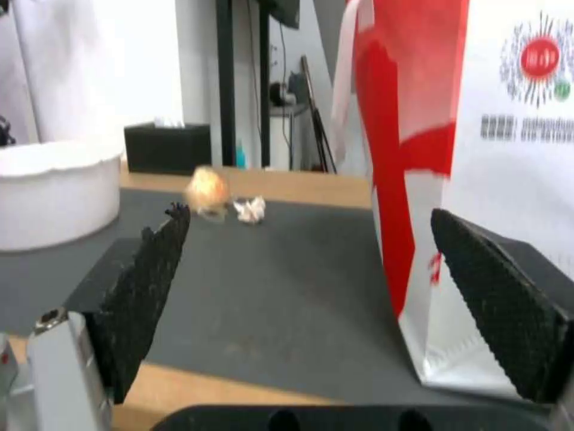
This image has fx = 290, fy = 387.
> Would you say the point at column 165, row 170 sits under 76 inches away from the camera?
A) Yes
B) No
A)
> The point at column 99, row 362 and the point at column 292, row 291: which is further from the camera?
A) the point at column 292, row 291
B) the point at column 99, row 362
A)
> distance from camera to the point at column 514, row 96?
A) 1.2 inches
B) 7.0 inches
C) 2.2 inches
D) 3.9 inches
B)
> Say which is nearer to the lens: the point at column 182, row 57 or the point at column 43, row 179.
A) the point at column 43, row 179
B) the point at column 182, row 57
A)
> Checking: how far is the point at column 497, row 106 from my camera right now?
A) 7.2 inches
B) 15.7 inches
A)
